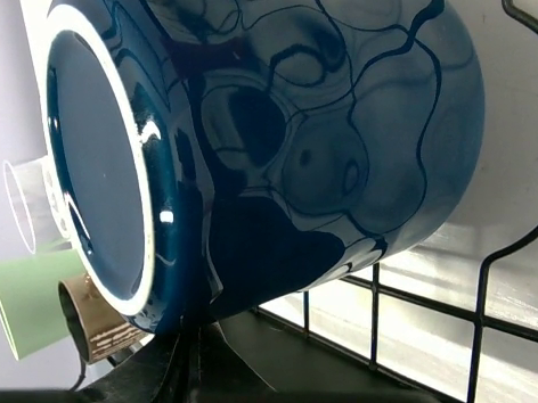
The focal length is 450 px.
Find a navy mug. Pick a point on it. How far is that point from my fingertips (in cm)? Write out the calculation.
Where the fingertips would meet: at (194, 312), depth ≈ 14.9 cm
Navy mug: at (259, 140), depth ≈ 8.0 cm
Ahead = object depth − fingertip depth = 8.0 − 14.9 = -6.9 cm
Right of the fingertips ≈ 1.4 cm
Down from the fingertips ≈ -3.9 cm
Total distance = √(ahead² + right² + down²) = √((-6.9)² + 1.4² + (-3.9)²) = 8.0 cm
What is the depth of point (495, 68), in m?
0.124
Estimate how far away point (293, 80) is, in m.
0.082
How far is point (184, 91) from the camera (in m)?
0.073
